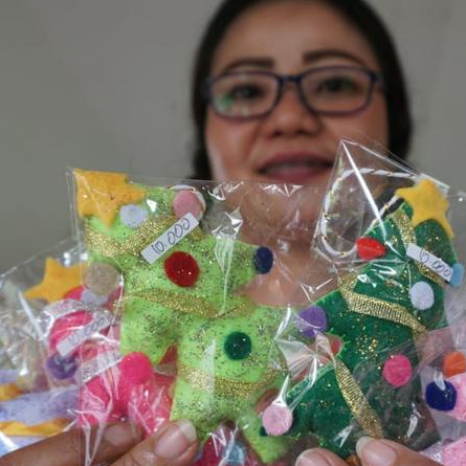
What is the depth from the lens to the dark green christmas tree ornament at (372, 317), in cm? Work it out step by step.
Edges: (409, 185), (342, 457)
Actual size parallel to the image plane: about 10.0 cm
Size in the image = sqrt((409 - 342)^2 + (457 - 185)^2) = 280 px
Focal length: about 490 px
Distance = focal length * actual size / size in the image = 490 * 10.0 / 280 = 17.5 cm
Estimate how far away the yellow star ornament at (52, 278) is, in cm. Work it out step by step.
Edges: (31, 287), (82, 287)
Actual size parallel to the image plane: about 2.3 cm
Size in the image = 82 - 31 = 51 px
Distance = focal length * actual size / size in the image = 490 * 2.3 / 51 = 22.1 cm
